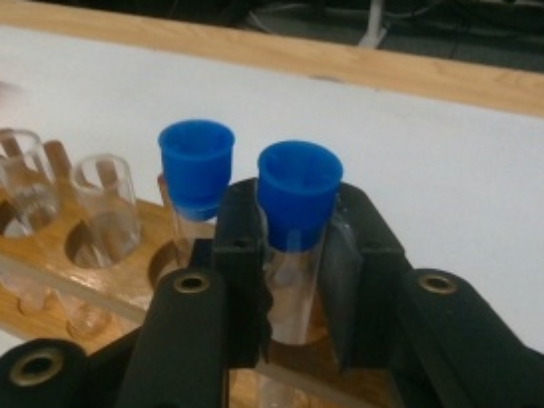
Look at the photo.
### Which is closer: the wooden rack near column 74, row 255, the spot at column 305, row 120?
The wooden rack near column 74, row 255 is nearer.

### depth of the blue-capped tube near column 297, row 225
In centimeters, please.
About 7.8cm.

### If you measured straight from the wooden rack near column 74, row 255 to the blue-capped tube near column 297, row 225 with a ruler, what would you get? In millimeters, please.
The distance is about 79mm.

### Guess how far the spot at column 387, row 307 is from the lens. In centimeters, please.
7.5cm, roughly.

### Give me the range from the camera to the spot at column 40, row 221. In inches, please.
Depth: 5.0in.

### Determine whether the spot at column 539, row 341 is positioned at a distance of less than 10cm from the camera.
no

